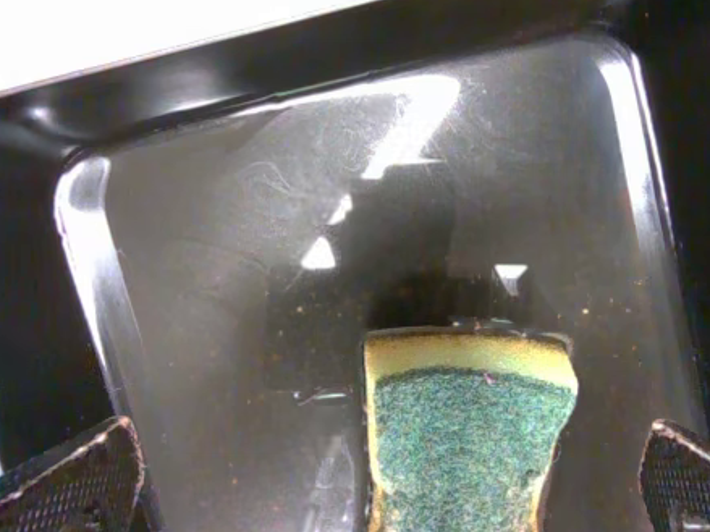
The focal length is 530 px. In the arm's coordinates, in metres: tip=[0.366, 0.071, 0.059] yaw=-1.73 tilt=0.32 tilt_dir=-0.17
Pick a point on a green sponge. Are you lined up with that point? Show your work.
Green sponge: pixel (469, 392)
Where the gripper would land: (388, 387)
Gap right in the image ≈ 0.019 m
Gap up in the image ≈ 0.000 m
Image right, in the arm's axes = (cos(yaw), sin(yaw)) = (cos(-1.73), sin(-1.73)) = (-0.159, -0.987)
Image up, in the arm's axes = (-sin(yaw), cos(yaw)) = (0.987, -0.159)
Move = gap right × image right + gap up × image up = 0.019 × (-0.159, -0.987) + 0.000 × (0.987, -0.159) = (-0.003, -0.019) m
Target = tip + move = (0.366, 0.071) + (-0.003, -0.019) = (0.363, 0.052) m
Length of the move = √((-0.003)² + (-0.019)²) = 0.019 m
Lined up (within 0.02 m)? 0.019 < 0.02, so yes
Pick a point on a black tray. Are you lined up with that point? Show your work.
Black tray: pixel (240, 199)
Where the gripper would land: (388, 387)
Gap right in the image ≈ -0.043 m
Gap up in the image ≈ 0.045 m
Image right, in the arm's axes = (cos(yaw), sin(yaw)) = (cos(-1.73), sin(-1.73)) = (-0.159, -0.987)
Image up, in the arm's axes = (-sin(yaw), cos(yaw)) = (0.987, -0.159)
Move = gap right × image right + gap up × image up = -0.043 × (-0.159, -0.987) + 0.045 × (0.987, -0.159) = (0.051, 0.035) m
Target = tip + move = (0.366, 0.071) + (0.051, 0.035) = (0.417, 0.106) m
Length of the move = √(0.051² + 0.035²) = 0.062 m
Lined up (within 0.02 m)? 0.062 ≥ 0.02, so no
